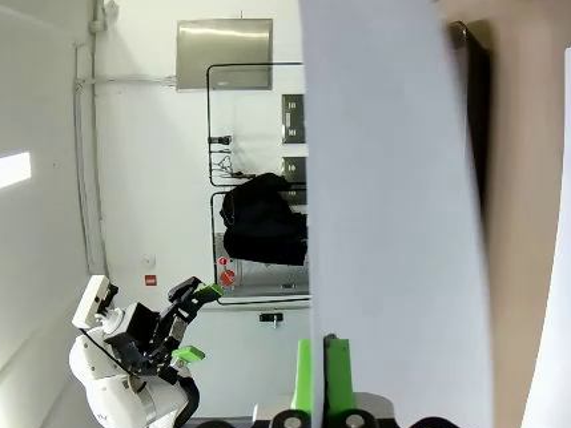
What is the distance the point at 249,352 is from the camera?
4784mm

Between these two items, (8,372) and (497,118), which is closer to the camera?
(497,118)

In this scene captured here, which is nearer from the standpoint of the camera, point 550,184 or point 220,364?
point 550,184

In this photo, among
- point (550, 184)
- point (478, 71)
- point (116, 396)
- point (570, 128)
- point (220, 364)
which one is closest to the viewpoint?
point (570, 128)

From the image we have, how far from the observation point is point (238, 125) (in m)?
4.232

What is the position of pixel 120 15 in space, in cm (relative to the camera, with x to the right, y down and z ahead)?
(-155.0, -183.5, 401.6)

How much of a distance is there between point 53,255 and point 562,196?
12.453 feet

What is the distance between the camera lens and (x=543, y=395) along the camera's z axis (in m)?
0.300

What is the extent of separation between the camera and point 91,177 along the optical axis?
415.2 centimetres

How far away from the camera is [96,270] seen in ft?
14.065

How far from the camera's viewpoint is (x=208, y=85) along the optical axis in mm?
4159

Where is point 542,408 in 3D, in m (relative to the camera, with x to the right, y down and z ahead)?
(0.188, 0.144, 0.298)

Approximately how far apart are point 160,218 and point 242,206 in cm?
86.7

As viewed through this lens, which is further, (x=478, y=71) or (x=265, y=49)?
(x=265, y=49)

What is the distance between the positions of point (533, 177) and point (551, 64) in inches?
3.35

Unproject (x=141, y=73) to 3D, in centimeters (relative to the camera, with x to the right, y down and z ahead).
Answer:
(-132.1, -127.5, 412.7)

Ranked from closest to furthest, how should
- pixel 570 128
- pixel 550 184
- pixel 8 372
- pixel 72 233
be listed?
pixel 570 128
pixel 550 184
pixel 8 372
pixel 72 233

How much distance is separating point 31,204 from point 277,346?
2.780 meters

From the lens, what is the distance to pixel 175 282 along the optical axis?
4.588 meters

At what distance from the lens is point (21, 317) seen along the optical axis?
290.5 centimetres

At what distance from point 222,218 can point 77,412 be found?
7.040ft

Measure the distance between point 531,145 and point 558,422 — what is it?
0.203 m

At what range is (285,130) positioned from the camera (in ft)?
13.908
